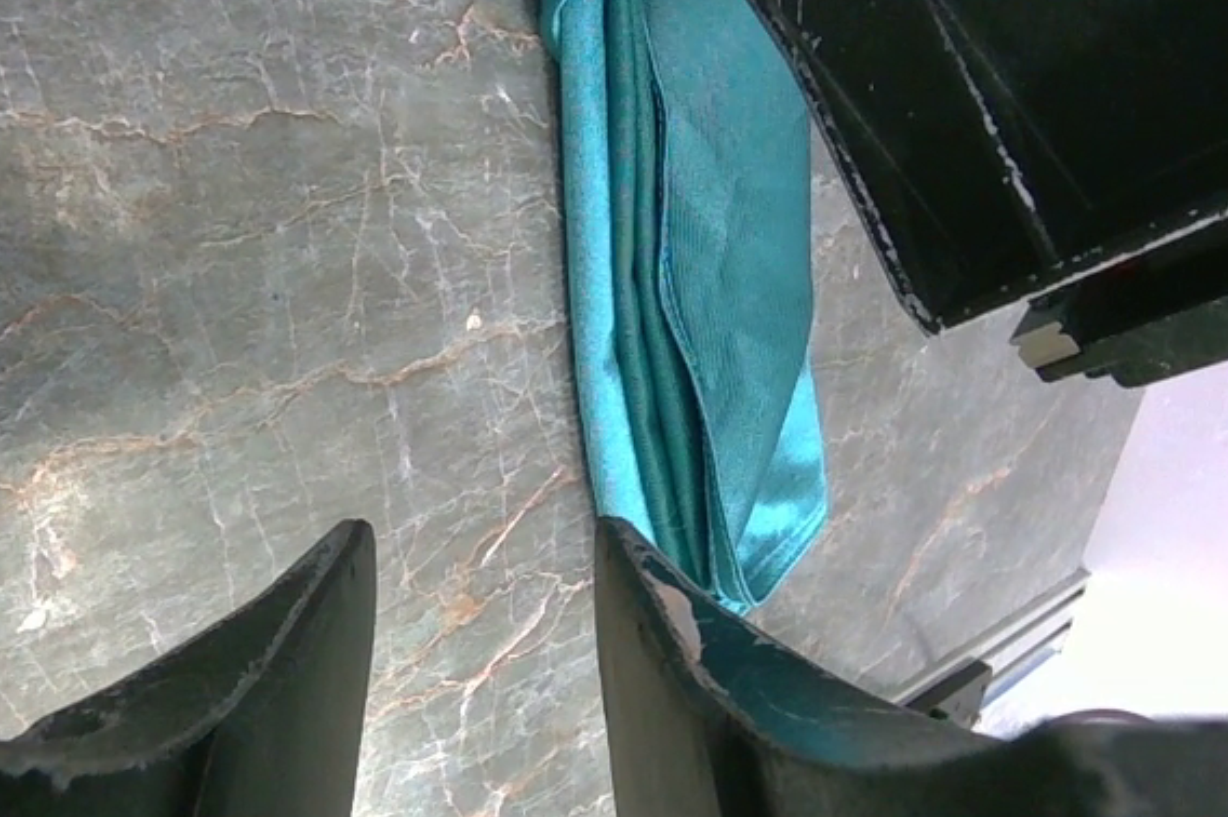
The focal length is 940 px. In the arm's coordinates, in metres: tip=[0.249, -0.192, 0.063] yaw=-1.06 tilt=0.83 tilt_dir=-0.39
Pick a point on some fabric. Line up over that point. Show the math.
Fabric: at (684, 115)
Going straight down, the gripper lands at: (299, 429)
Offset right in the image ~ 0.097 m
Offset up in the image ~ 0.055 m
Image right, in the arm's axes = (cos(yaw), sin(yaw)) = (cos(-1.06), sin(-1.06)) = (0.489, -0.872)
Image up, in the arm's axes = (-sin(yaw), cos(yaw)) = (0.872, 0.489)
Move = offset right * image right + offset up * image up = 0.097 * (0.489, -0.872) + 0.055 * (0.872, 0.489) = (0.095, -0.058) m
New position = tip + move = (0.249, -0.192) + (0.095, -0.058) = (0.344, -0.250) m
Length of the move = sqrt(0.095**2 + (-0.058)**2) = 0.111 m
Lined up to begin with (within 0.02 m)? 0.111 >= 0.02, so no
